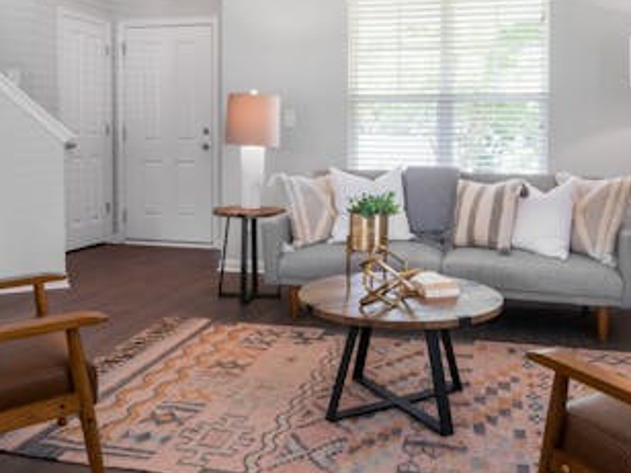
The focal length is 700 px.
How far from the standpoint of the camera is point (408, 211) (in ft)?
14.4

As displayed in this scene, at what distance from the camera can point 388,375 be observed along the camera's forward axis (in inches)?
122

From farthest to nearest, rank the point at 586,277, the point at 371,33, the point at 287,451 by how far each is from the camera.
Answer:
the point at 371,33, the point at 586,277, the point at 287,451

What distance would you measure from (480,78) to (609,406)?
3.50 meters

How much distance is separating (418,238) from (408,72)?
53.4 inches

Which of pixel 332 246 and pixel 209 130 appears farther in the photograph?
pixel 209 130

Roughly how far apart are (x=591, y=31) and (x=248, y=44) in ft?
8.08

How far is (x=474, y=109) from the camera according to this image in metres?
4.82

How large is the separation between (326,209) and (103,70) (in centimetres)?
332

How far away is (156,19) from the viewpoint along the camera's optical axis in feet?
21.3

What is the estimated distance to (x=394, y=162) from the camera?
5.02 meters

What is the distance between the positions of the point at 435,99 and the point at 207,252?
2569mm

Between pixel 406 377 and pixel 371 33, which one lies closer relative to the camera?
pixel 406 377

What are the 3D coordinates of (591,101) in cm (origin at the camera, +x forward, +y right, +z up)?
(456, 185, 91)

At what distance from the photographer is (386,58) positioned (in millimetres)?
4968

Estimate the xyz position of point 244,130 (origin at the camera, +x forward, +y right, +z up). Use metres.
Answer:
(4.63, -0.47, 0.72)

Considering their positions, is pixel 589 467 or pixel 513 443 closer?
pixel 589 467

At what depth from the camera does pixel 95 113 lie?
6.47m

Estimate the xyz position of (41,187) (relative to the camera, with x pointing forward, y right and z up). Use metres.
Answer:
(4.80, -1.85, 0.34)

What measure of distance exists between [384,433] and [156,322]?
188 cm

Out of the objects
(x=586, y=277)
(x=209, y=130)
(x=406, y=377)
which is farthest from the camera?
(x=209, y=130)

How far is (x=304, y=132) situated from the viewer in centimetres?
522

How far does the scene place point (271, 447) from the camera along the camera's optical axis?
8.02 feet
